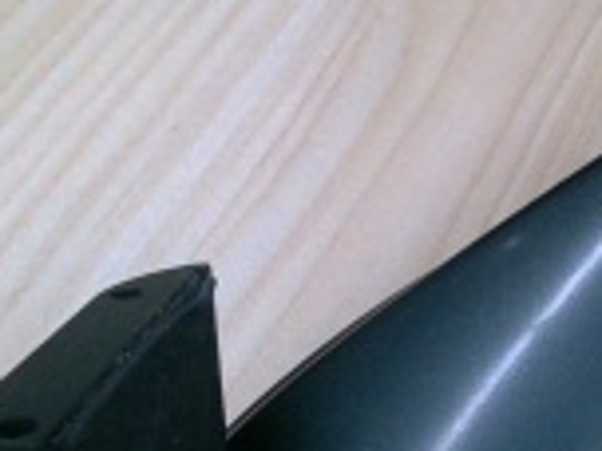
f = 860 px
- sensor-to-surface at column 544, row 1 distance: 21.9 cm
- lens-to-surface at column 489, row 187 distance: 18.9 cm
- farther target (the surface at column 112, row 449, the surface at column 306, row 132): the surface at column 306, row 132
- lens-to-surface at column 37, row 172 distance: 19.2 cm
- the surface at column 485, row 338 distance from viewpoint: 9.0 cm
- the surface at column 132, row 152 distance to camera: 19.4 cm
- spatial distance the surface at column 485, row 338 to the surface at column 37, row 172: 12.6 cm
